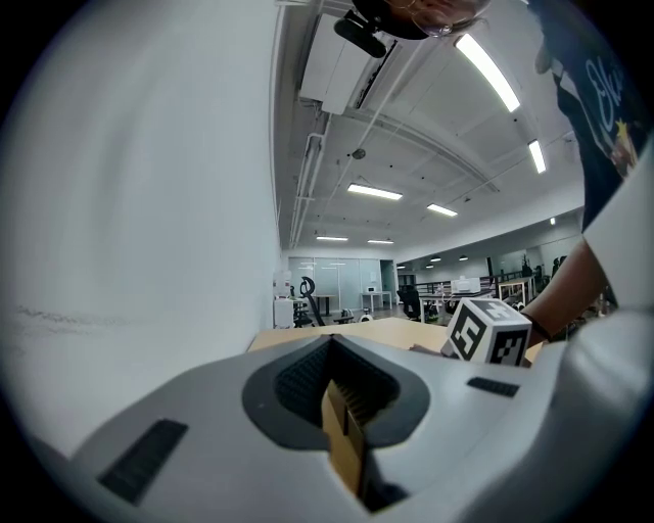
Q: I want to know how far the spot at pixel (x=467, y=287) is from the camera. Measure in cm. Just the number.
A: 205.0
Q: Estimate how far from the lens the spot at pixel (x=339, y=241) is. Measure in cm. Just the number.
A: 557.7
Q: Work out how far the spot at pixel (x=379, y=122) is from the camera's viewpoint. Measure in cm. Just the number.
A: 182.4
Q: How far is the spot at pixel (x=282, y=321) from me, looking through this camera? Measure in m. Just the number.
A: 2.183
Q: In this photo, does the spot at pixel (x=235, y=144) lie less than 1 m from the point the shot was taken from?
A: yes
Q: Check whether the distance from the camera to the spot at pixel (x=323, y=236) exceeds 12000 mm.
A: no
